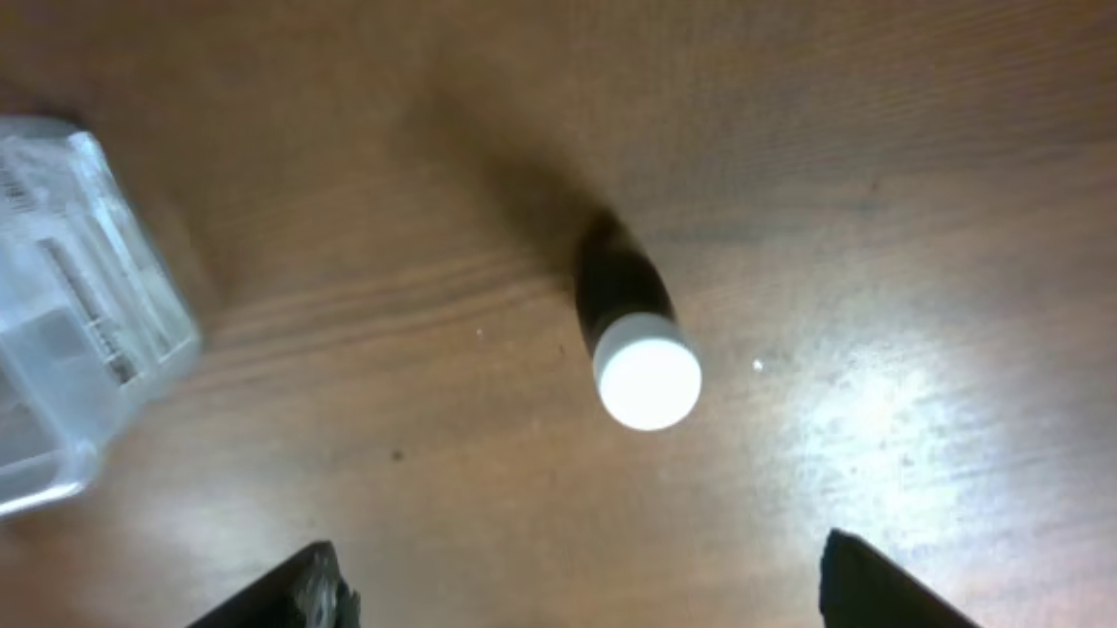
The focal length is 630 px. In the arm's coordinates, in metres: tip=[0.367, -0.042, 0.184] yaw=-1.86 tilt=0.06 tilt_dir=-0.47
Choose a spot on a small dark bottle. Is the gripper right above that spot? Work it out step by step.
Small dark bottle: at (635, 347)
Going straight down, the gripper lands at: (554, 265)
Error right in the image ≈ 0.022 m
Error up in the image ≈ 0.003 m
Image right, in the arm's axes = (cos(yaw), sin(yaw)) = (cos(-1.86), sin(-1.86)) = (-0.285, -0.958)
Image up, in the arm's axes = (-sin(yaw), cos(yaw)) = (0.958, -0.285)
Move = error right × image right + error up × image up = 0.022 × (-0.285, -0.958) + 0.003 × (0.958, -0.285) = (-0.003, -0.022) m
New position = tip + move = (0.367, -0.042) + (-0.003, -0.022) = (0.364, -0.064) m
Distance to move = √((-0.003)² + (-0.022)²) = 0.022 m
Lined up (within 0.02 m)? 0.022 ≥ 0.02, so no
